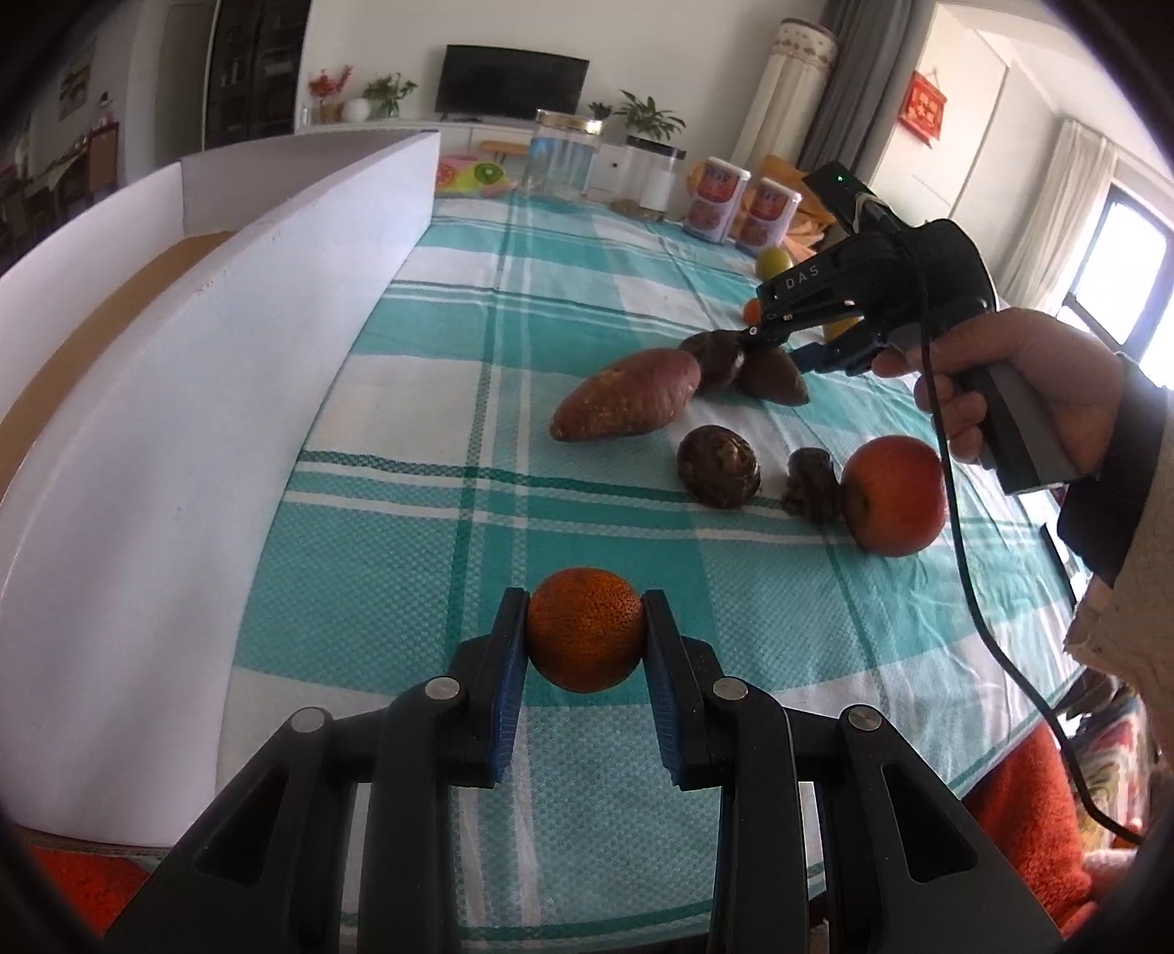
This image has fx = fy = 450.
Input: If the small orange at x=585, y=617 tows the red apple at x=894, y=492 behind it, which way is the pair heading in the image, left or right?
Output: left
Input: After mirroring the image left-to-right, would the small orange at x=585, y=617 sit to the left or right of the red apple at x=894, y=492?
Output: right
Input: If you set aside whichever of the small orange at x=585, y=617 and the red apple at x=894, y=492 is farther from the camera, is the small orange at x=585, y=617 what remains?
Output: yes
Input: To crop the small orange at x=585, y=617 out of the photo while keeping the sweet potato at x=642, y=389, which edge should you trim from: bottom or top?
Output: bottom
